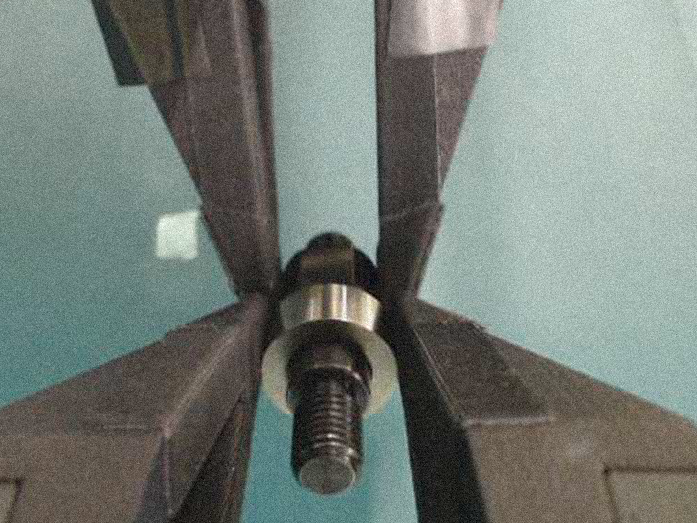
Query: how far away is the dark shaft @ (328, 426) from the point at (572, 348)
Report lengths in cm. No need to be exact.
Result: 10 centimeters
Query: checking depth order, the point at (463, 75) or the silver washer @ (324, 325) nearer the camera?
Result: the point at (463, 75)
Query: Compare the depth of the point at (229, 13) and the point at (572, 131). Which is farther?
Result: the point at (572, 131)
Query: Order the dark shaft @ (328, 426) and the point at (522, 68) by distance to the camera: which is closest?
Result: the dark shaft @ (328, 426)
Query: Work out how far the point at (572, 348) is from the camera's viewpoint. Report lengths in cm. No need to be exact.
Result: 21 centimeters
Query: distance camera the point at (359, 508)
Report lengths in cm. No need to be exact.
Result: 19 centimeters
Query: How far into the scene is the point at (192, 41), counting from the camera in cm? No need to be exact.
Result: 12 centimeters
